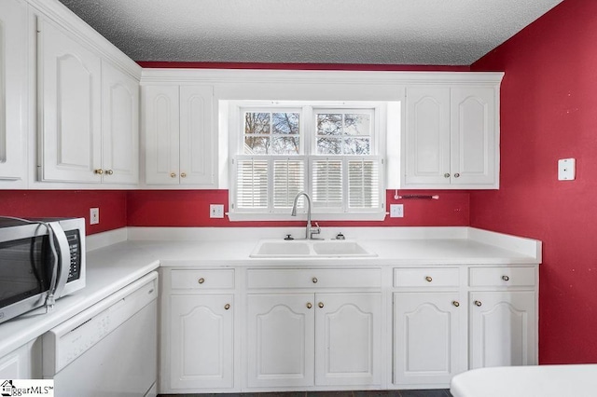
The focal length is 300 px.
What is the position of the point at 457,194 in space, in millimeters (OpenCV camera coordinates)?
(1293, -34, 2453)

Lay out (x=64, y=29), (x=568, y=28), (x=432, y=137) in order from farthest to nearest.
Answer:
1. (x=432, y=137)
2. (x=568, y=28)
3. (x=64, y=29)

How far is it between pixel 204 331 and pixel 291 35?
1.93m

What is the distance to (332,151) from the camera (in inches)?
96.2

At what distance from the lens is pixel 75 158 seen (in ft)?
4.67

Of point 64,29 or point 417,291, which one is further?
point 417,291

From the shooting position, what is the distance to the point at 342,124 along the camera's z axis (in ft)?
8.04

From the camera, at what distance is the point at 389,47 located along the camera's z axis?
215cm

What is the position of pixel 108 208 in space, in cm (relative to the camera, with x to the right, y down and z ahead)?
(-136, 7, 217)

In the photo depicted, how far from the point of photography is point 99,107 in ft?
5.30

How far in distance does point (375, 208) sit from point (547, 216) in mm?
1064

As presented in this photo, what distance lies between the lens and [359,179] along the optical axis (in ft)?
7.96

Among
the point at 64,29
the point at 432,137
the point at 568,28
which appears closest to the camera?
the point at 64,29

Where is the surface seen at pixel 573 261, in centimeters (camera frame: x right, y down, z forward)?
(143, 33, 157)

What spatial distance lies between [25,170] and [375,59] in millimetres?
2242

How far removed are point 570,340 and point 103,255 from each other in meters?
2.67

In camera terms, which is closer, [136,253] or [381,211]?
[136,253]

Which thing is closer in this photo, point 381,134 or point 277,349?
point 277,349

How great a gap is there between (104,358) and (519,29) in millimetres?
2903

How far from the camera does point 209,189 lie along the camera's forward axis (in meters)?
2.24

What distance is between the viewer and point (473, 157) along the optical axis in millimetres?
2127

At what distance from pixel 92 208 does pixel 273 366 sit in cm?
155

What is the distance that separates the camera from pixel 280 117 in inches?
95.7
